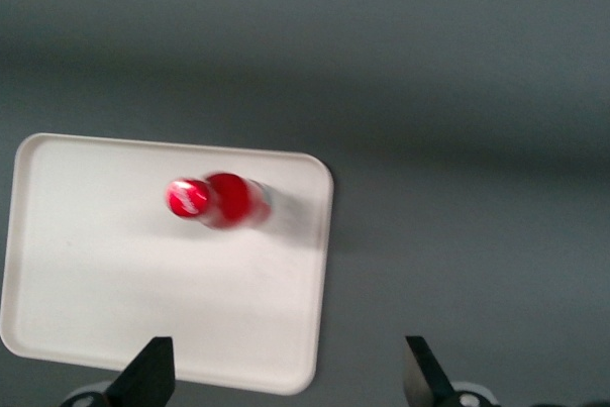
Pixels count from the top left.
In the direction the gripper is pointing, how far off is the cream-white tray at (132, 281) (mm)? Digits only.
=> 292
For alignment with the cream-white tray, is a left correction of the hand required? True or false?
=> True.
